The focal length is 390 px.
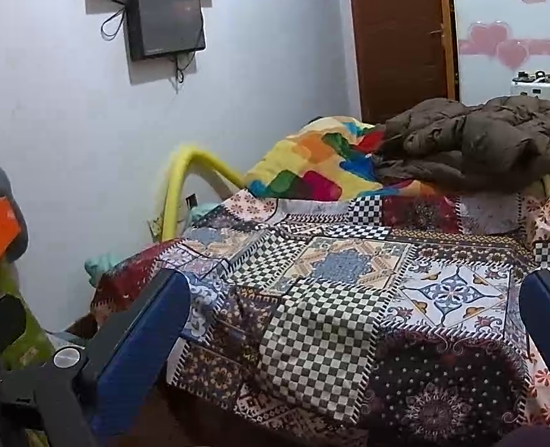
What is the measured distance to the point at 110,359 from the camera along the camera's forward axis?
9.7 centimetres

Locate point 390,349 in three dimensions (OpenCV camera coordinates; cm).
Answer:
(17.6, 20.8, 59.2)

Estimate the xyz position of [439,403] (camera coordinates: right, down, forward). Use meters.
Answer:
(0.233, 0.285, 0.519)

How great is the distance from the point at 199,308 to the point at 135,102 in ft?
3.636

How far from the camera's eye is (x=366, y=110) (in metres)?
3.286

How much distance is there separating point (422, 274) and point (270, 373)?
334 millimetres

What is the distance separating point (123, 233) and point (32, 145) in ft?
1.767

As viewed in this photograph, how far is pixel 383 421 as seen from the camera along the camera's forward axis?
54.8 centimetres

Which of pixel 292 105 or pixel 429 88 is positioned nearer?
pixel 292 105

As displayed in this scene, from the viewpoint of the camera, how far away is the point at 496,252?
2.296ft

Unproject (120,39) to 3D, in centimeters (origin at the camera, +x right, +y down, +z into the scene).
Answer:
(-66.2, -70.5, 139.3)

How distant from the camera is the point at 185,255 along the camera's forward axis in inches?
33.92

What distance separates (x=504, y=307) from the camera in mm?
557

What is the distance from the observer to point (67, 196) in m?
1.331

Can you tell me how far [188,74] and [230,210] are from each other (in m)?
0.900

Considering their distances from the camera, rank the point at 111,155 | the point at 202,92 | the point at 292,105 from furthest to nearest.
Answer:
the point at 292,105 → the point at 202,92 → the point at 111,155

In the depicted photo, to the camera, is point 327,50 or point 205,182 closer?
point 205,182

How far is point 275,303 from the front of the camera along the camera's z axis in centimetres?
72.5

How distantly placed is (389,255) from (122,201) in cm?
115.9

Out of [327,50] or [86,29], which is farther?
[327,50]

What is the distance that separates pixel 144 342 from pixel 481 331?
558mm

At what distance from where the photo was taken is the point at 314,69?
2.716 m

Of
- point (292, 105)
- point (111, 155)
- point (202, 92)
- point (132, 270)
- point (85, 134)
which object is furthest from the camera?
point (292, 105)
